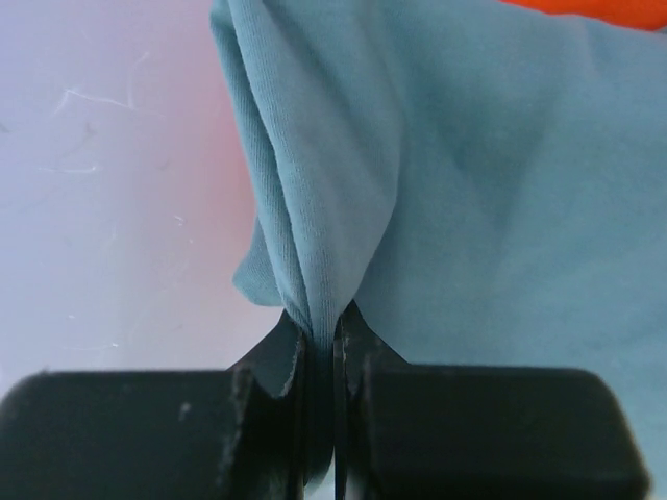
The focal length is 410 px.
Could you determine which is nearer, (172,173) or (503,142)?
(503,142)

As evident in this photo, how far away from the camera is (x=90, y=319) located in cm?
22.6

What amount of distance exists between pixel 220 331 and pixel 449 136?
203 millimetres

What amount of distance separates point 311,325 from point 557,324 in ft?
0.593

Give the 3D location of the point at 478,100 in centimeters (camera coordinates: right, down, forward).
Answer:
(7.1, -7.5, 20.0)

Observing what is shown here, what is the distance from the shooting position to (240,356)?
31.4cm

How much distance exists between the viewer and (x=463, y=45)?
0.190 meters

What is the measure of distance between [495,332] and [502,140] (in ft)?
0.344

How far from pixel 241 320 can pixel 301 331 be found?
0.692 ft

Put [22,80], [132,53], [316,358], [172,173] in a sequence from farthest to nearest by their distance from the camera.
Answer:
1. [172,173]
2. [132,53]
3. [22,80]
4. [316,358]

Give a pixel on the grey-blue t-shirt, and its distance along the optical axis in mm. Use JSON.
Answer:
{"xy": [439, 176], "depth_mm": 210}

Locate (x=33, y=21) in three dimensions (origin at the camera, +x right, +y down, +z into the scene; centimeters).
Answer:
(-12.9, -9.9, 17.4)

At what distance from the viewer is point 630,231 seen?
0.220m

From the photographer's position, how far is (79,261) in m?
0.214

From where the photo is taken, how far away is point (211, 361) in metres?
0.296

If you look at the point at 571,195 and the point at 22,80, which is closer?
the point at 22,80

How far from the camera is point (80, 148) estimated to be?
7.85 inches

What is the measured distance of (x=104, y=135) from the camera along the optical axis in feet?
0.674
